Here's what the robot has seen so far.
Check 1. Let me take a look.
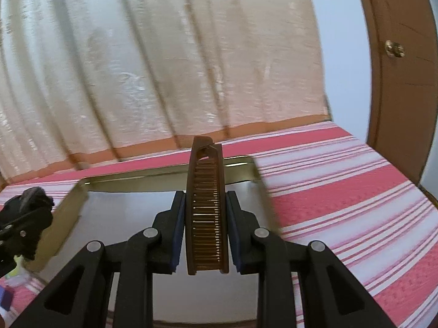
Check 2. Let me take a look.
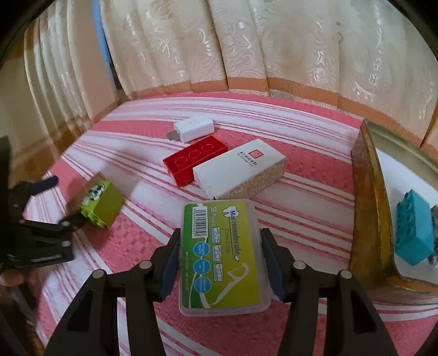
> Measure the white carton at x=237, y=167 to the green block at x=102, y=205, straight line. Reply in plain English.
Straight line: 13.6 cm.
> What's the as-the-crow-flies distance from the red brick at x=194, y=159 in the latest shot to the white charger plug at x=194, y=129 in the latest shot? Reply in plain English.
The distance is about 6.4 cm.
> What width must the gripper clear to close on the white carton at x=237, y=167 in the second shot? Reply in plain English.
My estimate is 4.8 cm.
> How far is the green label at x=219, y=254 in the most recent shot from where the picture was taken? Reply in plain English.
About 9.3 cm from the camera.
